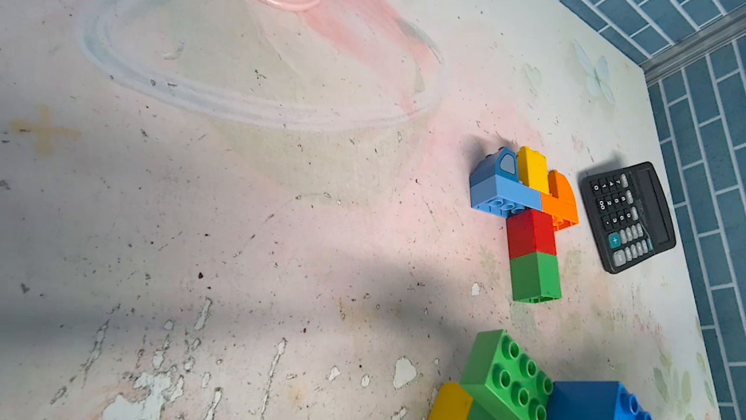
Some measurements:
Is the black plastic calculator closer to the camera than the green brick at (x=534, y=271)? Answer closer if so, farther if not. -> farther
Direction in the image for moving the green brick at (x=534, y=271) to the black plastic calculator? Answer up or down. -> up
If the fingers spread to 6 cm, is the green brick at (x=534, y=271) too wide for them? -> No.
Tell me: right or left, which way does the green brick at (x=534, y=271) have to move to be centred across the width of the photo? -> left
